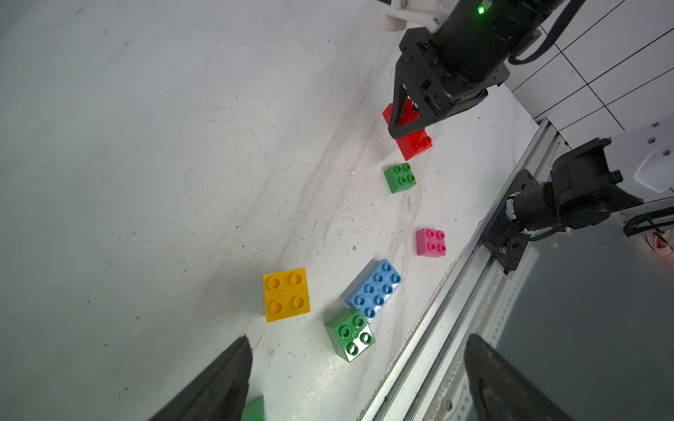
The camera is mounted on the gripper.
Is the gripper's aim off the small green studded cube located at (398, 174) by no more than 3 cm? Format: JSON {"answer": false}
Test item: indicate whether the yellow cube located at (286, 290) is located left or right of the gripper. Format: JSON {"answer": "left"}
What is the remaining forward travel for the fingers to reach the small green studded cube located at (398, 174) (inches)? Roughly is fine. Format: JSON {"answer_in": 9}
